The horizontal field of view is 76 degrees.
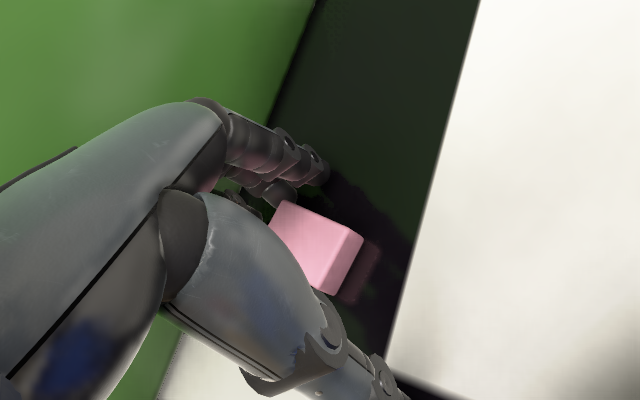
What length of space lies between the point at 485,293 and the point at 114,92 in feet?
0.62

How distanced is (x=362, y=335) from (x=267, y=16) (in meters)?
0.21

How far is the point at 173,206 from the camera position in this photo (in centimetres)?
8.4

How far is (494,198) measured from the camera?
0.16 metres

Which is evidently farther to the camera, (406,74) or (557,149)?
(406,74)

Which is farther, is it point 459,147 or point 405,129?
point 405,129

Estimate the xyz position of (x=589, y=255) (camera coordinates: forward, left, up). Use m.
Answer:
(0.132, -0.087, -0.018)

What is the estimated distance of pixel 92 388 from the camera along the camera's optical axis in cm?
6.2

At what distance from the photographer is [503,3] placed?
0.645 ft

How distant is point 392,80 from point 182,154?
15.3 cm

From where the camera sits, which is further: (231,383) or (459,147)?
(231,383)

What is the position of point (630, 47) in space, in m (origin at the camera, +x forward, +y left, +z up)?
(0.152, -0.115, 0.056)

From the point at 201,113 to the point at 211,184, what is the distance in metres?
0.02

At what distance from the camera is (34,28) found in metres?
0.17

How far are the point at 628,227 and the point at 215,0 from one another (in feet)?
0.75

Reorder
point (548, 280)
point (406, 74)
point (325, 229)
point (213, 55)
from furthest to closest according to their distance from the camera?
point (213, 55)
point (406, 74)
point (325, 229)
point (548, 280)

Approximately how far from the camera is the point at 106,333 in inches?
2.45

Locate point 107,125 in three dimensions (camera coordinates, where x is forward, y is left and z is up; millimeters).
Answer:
(198, 103, 36)

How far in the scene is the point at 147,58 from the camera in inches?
8.28

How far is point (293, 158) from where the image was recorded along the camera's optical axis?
171mm

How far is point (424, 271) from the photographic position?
6.47 inches

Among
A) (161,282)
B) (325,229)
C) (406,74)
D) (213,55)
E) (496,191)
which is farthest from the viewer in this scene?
(213,55)
